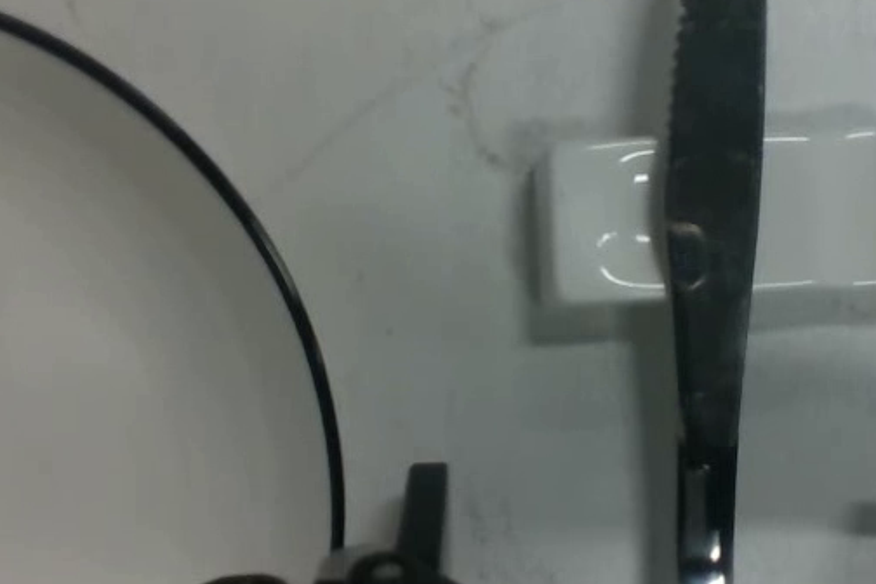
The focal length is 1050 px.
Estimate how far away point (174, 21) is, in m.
0.20
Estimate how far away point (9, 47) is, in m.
0.19
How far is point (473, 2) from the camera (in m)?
0.21
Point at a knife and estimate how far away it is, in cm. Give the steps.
Position in the image: (715, 289)
Edges: (665, 270), (754, 276)
Size in the image = √((754 - 665)² + (276 - 270)²) = 89 px
True size ≈ 1.6 cm
Distance from the camera = focal length × true size / size in the image = 1050 × 1.6 / 89 = 18.9 cm
